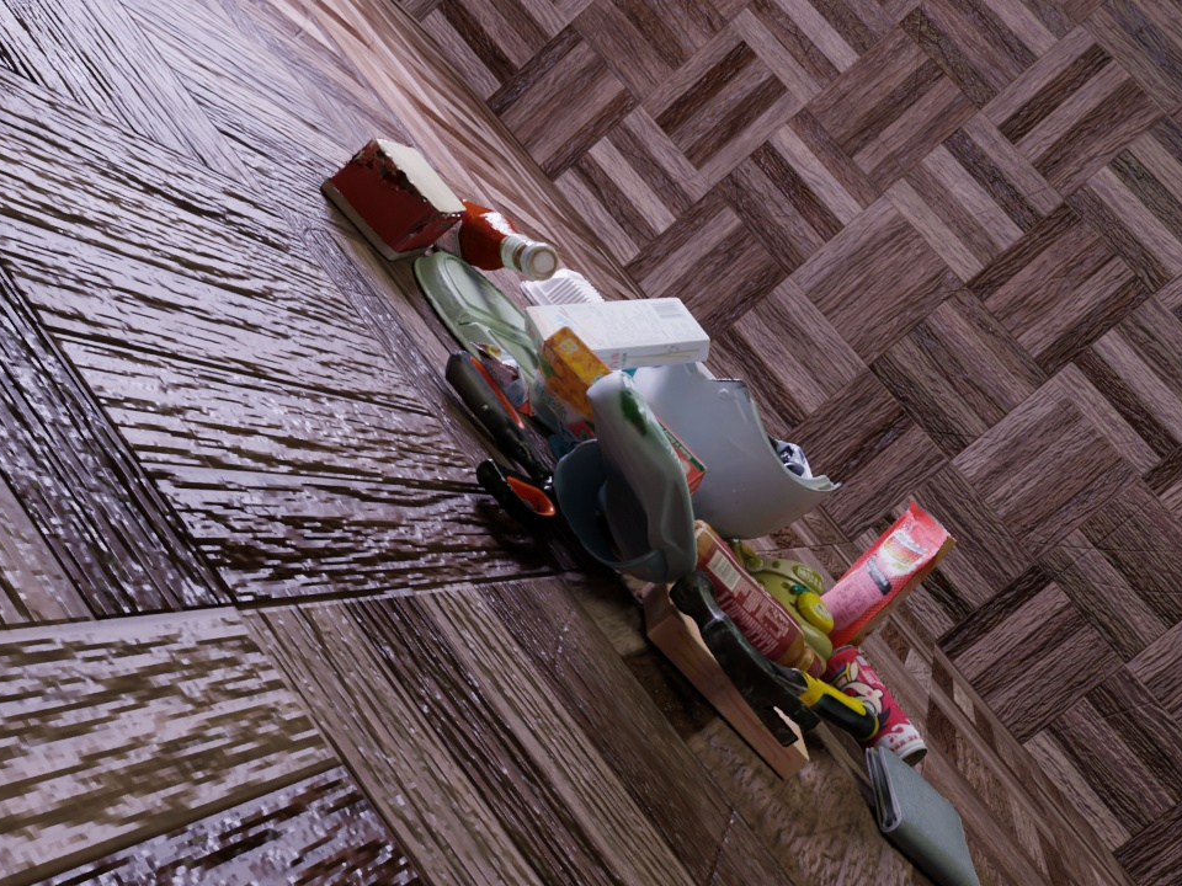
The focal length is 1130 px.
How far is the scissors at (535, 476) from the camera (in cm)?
80.5
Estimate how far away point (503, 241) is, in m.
1.06
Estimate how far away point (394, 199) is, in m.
0.96
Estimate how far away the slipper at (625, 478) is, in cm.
74.6
